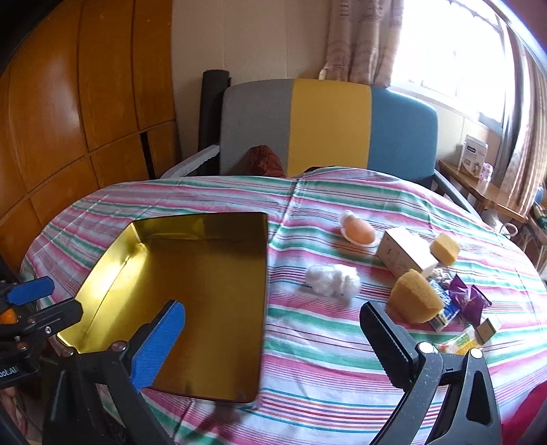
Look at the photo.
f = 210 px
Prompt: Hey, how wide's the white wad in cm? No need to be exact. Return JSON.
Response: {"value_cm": 5}

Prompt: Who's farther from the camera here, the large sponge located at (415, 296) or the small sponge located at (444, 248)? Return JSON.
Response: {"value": "small sponge"}

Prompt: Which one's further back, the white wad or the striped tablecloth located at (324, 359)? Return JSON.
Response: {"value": "white wad"}

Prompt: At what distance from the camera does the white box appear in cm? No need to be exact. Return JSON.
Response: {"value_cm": 28}

